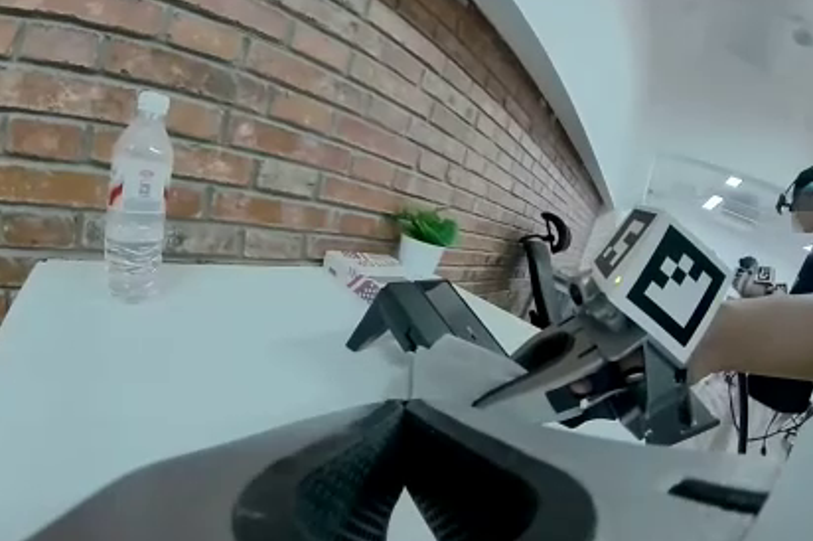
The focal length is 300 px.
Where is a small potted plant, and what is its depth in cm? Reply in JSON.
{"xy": [427, 231], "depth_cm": 65.2}
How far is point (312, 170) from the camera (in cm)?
51.6
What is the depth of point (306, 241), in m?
0.560
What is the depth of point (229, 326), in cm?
31.1
